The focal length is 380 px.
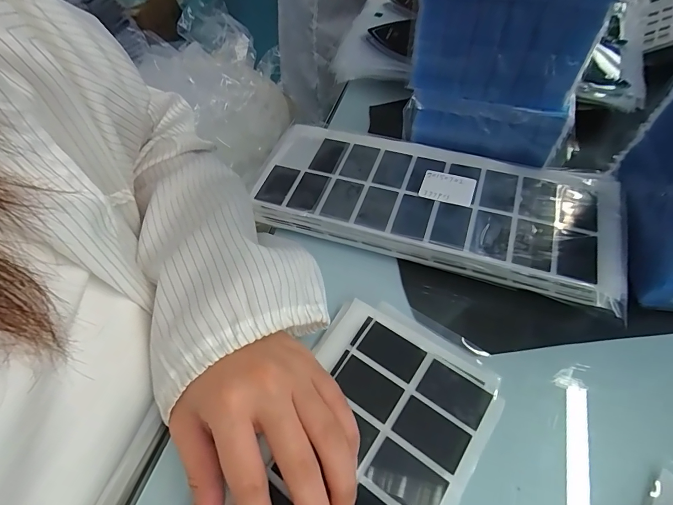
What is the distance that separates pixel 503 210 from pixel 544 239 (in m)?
0.04

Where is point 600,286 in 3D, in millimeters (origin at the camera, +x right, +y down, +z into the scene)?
(171, 22, 245)

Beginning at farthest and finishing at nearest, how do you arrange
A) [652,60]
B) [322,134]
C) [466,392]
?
[652,60], [322,134], [466,392]

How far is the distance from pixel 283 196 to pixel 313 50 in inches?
29.68

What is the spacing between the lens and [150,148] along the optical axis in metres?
0.32

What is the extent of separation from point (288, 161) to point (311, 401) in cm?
20.9

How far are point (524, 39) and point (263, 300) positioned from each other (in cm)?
24.7

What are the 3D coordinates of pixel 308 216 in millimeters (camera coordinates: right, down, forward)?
(-22, -29, 299)

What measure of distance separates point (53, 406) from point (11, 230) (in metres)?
0.08

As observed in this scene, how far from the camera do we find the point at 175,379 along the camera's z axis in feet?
0.68

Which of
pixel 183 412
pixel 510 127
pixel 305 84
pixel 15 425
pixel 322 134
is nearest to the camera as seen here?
pixel 15 425

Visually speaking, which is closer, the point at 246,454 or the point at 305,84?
the point at 246,454

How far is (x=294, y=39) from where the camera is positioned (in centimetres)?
98.5

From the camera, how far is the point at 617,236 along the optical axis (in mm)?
265

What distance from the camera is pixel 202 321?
20.9cm

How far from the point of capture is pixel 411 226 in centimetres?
27.8

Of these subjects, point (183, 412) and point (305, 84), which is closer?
point (183, 412)

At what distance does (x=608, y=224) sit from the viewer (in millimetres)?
269

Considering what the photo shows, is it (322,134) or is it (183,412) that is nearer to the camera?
(183,412)

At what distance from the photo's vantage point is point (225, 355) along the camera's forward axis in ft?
0.67

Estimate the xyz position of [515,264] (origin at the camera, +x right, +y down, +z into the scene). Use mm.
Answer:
(123, 8, 258)

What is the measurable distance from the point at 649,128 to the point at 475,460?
0.26 metres

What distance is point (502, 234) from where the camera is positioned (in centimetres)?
27.0
